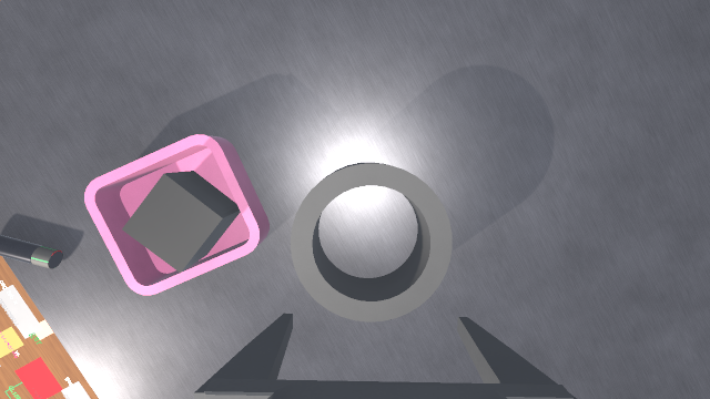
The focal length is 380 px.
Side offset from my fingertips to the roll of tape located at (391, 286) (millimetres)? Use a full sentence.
The sideways correction needed to align the end effector with the roll of tape located at (391, 286) is 18 millimetres to the right.
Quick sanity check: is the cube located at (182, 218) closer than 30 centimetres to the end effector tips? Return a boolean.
true
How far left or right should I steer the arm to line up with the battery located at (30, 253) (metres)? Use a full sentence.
The TCP must translate sideways to align with the battery located at (30, 253), by 0.244 metres to the left.
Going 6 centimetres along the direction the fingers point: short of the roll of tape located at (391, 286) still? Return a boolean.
true
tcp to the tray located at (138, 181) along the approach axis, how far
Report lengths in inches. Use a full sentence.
Along where the gripper points, the separation between its tips and the tray located at (138, 181) is 5.6 inches.
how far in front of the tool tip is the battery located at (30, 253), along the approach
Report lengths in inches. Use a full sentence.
Ignoring sideways offset, the battery located at (30, 253) is ahead of the fingertips along the gripper's axis by 5.1 inches.
